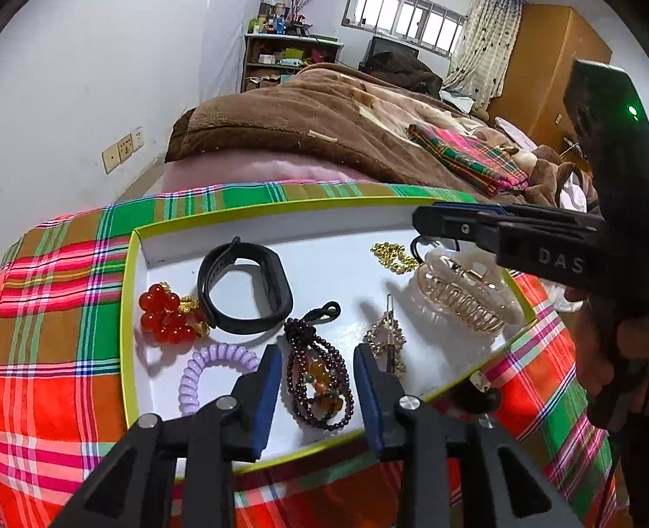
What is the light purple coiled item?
It looks like a spiral hair tie.

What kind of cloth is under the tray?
The tray is on a colorful plaid cloth.

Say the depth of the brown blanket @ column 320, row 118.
14.9 inches

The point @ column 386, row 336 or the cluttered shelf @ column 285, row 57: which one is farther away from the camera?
The cluttered shelf

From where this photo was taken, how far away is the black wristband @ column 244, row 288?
6.7 inches

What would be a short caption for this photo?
Robot gripper over a tray of accessories

